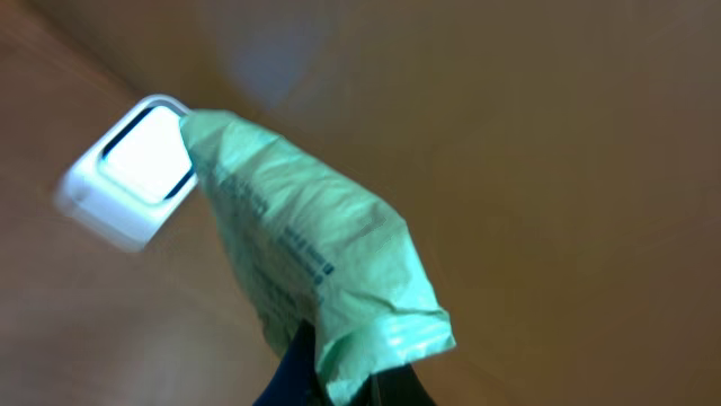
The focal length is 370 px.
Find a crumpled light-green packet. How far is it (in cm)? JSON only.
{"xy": [304, 248], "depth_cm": 8.2}
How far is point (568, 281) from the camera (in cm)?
40.4
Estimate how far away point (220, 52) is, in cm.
36.1
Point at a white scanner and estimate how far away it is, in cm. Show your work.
Location: (125, 169)
Edges: (100, 139), (178, 206)
Apparent size = sqrt((178 - 100)^2 + (206 - 139)^2) = 103 px
Physical size: about 8.9 cm
Distance = focal length * physical size / apparent size = 370 * 8.9 / 103 = 32.0 cm
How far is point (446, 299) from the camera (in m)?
0.511
